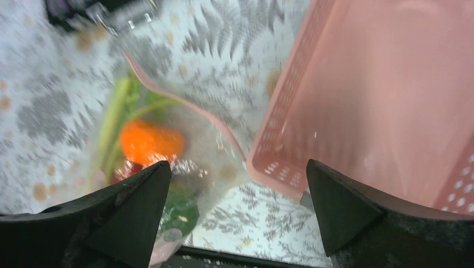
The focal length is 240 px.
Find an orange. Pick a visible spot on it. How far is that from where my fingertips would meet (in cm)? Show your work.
Where the fingertips would meet: at (237, 166), depth ~ 14.9 cm
Orange: at (152, 142), depth ~ 30.8 cm
Forward = object depth - fingertip depth = 30.8 - 14.9 = 15.9 cm
Right of the fingertips ~ -11.0 cm
Down from the fingertips ~ -1.1 cm
Straight-line distance = sqrt(forward**2 + right**2 + down**2) = sqrt(15.9**2 + (-11.0)**2 + (-1.1)**2) = 19.4 cm
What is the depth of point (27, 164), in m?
0.48
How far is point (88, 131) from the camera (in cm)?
42.6
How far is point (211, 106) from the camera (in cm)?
35.2
